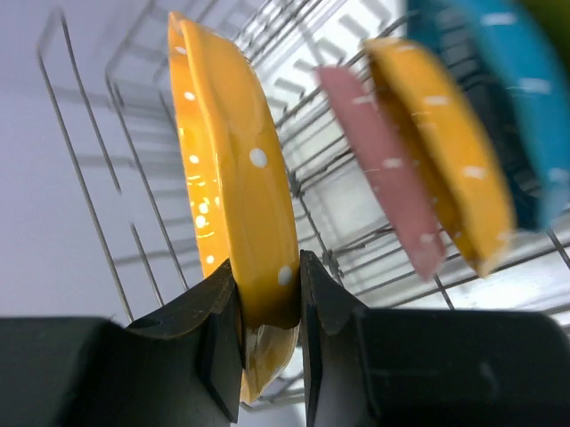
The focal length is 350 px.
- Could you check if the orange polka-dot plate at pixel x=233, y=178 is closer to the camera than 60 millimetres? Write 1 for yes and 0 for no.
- 0
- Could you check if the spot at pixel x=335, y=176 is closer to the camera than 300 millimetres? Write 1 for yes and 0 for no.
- 0
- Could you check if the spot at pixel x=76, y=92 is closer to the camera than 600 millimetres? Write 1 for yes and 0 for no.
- 1
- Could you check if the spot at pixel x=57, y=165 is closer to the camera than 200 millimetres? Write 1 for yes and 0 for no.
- 0
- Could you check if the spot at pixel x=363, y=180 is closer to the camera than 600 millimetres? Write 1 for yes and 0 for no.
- 1
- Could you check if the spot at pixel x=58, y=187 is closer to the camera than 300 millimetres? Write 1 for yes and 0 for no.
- 0
